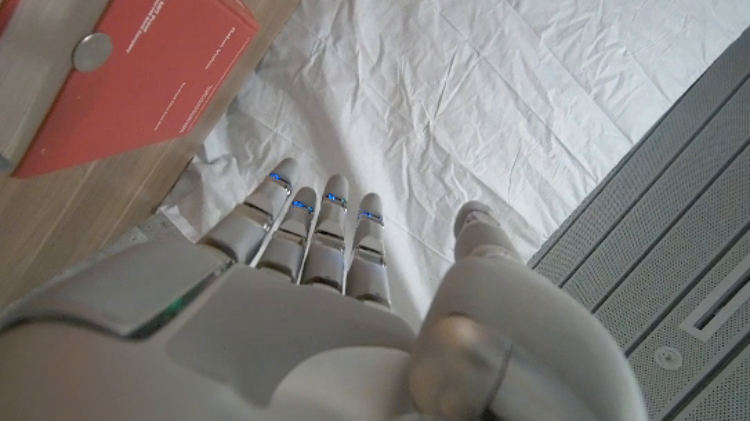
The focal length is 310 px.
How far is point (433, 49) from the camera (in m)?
0.67
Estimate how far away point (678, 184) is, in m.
1.35
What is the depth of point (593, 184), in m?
0.83
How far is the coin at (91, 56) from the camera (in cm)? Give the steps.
Actual size ≈ 2.0 cm
Edge pixels: (91, 33), (91, 71)
Apparent size = 71 - 33 = 38 px
Distance from the camera = focal length × actual size / apparent size = 310 × 2.0 / 38 = 16.3 cm
